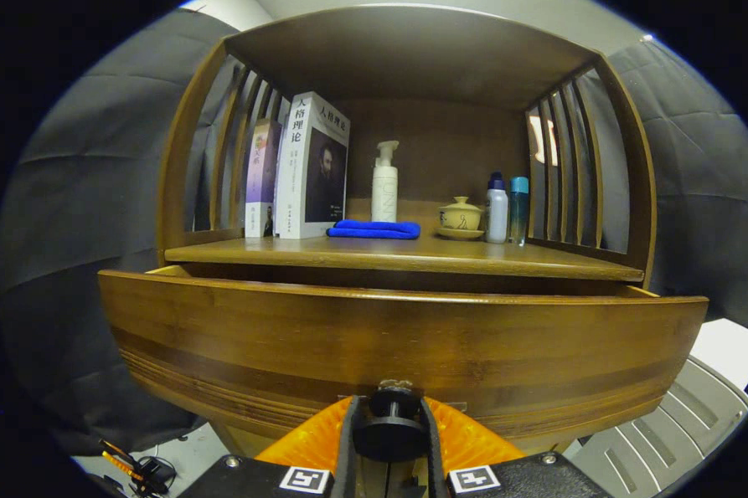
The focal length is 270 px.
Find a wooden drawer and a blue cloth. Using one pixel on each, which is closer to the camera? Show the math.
Wooden drawer: at (248, 348), depth ~ 13.5 cm
Blue cloth: at (348, 227), depth ~ 39.9 cm
Depths: 13.5 < 39.9
Closer to the camera: wooden drawer
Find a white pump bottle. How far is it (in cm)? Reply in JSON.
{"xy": [385, 172], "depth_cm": 41.0}
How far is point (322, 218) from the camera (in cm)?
39.6
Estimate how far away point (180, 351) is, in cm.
14.1
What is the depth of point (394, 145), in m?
0.404
